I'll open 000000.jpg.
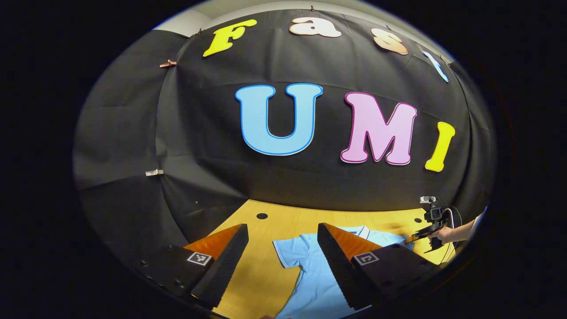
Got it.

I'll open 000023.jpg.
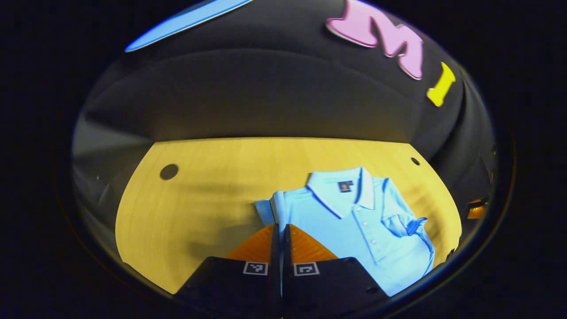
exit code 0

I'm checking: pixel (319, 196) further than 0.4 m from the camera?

no

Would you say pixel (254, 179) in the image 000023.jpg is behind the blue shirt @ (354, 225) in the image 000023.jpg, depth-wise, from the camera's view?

yes

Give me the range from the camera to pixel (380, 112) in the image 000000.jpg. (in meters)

0.41 m

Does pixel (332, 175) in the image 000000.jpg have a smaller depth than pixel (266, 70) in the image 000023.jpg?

no

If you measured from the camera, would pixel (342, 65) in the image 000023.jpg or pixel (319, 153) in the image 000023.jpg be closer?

pixel (342, 65) in the image 000023.jpg

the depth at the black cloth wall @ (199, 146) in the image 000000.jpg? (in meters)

0.60 m

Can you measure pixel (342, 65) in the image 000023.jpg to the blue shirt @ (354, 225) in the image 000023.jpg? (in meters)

0.32 m

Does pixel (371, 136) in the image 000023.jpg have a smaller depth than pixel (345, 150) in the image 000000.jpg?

yes

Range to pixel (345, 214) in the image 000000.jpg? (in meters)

0.61 m

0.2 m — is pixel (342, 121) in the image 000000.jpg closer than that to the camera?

no

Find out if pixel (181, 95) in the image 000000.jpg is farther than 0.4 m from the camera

yes

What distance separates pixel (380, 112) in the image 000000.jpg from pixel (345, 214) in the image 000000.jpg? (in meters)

0.54 m

